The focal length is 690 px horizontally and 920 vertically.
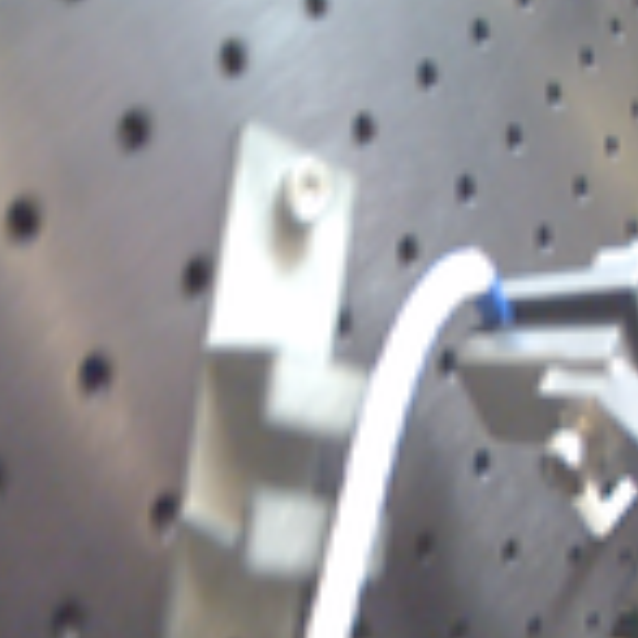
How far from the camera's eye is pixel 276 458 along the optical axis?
137 millimetres

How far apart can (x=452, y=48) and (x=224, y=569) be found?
11.2cm

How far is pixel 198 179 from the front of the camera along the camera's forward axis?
0.430 ft

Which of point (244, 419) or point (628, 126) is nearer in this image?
point (244, 419)

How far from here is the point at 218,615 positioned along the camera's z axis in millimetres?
129

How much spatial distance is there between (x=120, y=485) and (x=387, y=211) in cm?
7.7

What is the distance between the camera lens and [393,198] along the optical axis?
15.9 centimetres

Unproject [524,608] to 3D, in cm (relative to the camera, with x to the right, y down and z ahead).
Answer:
(6.0, 6.4, 18.9)

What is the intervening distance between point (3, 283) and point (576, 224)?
165mm

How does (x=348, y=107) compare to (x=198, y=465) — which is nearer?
(x=198, y=465)

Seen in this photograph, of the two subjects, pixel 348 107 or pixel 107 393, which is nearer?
pixel 107 393

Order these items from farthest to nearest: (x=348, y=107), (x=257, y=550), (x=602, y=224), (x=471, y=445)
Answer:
(x=602, y=224)
(x=471, y=445)
(x=348, y=107)
(x=257, y=550)

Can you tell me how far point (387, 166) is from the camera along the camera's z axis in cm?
15.9

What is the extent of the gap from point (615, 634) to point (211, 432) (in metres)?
0.245

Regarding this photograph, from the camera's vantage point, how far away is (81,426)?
117mm

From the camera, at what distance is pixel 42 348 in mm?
113

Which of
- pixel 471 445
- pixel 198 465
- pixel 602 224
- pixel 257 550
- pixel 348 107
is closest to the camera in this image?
pixel 257 550

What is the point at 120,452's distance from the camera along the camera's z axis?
0.398 feet

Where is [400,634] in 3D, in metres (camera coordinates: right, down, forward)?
(0.020, 0.058, 0.161)

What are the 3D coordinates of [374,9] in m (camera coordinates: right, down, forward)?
(0.013, -0.055, 0.156)

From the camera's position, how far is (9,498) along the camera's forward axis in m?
0.109

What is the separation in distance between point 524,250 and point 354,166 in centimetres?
6.2

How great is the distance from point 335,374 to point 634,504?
16.3 centimetres
